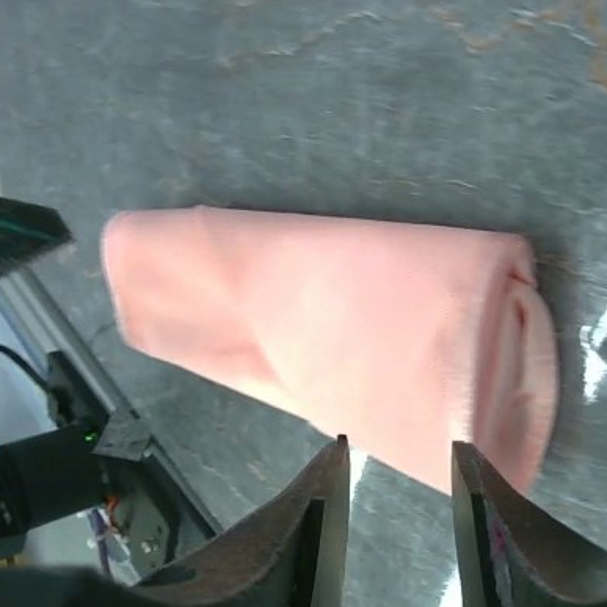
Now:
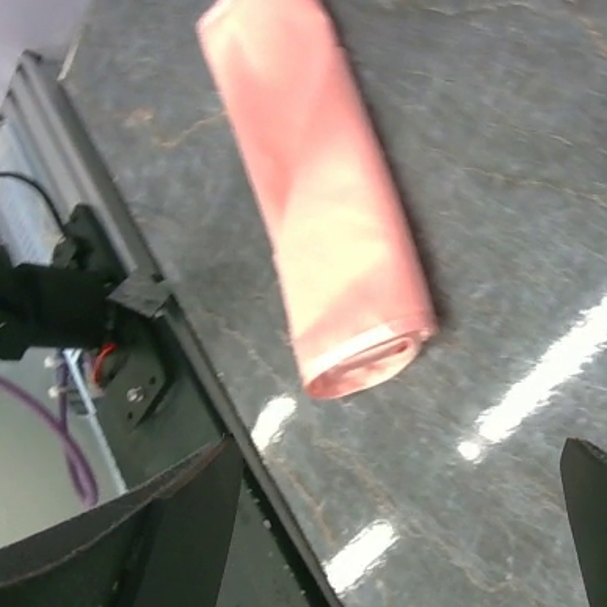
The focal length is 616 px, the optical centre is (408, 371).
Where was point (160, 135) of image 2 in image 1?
[87, 266]
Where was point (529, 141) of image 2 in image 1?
[424, 194]
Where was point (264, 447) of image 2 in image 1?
hidden
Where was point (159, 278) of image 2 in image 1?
[136, 415]
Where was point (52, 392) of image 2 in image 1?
[90, 544]
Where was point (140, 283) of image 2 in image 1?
[121, 425]
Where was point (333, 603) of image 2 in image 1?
out of view
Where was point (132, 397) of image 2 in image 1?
[147, 549]
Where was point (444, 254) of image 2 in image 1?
hidden
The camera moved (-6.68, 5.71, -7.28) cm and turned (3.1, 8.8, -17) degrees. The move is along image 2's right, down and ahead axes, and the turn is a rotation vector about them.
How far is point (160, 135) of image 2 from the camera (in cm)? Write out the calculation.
Match in image 1: (87, 266)
Lens distortion: small
Corrected for the turn = (87, 266) rotated by (-3.1, -8.8, 17) degrees = (7, 181)
Shift in x = 7 - 160 = -153 px
Pixels from centre = 7 - 408 = -401 px
Depth = (focal length * move right - pixels from centre * move ahead) / shift = (616 * (-6.68) - (-401) * (-7.28)) / (-153) = (-4114.88 - 2919.28) / (-153) = -7034.16 / (-153) = 46.0 cm
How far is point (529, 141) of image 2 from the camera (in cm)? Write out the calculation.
Match in image 1: (424, 194)
Lens distortion: small
Corrected for the turn = (424, 194) rotated by (-3.1, -8.8, 17) degrees = (377, 227)
Shift in x = 377 - 529 = -152 px
Pixels from centre = 377 - 408 = -31 px
Depth = (focal length * move right - pixels from centre * move ahead) / shift = (616 * (-6.68) - (-31) * (-7.28)) / (-152) = (-4114.88 - 225.68) / (-152) = -4340.56 / (-152) = 28.6 cm
